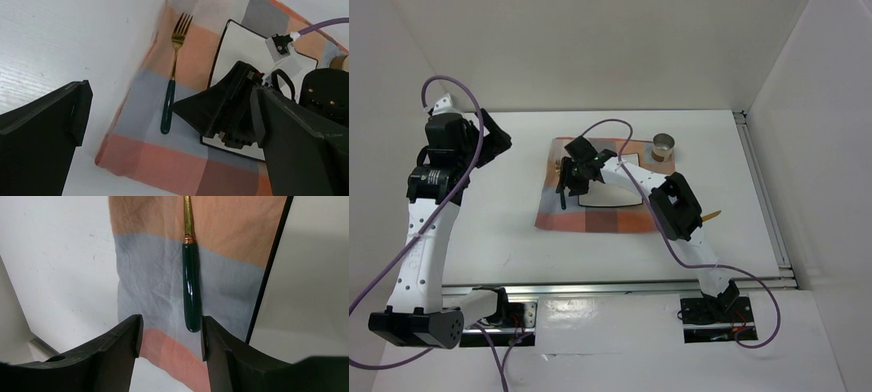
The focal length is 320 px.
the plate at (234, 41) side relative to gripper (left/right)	right
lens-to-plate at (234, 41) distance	21 inches
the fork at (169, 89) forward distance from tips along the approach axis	7 inches
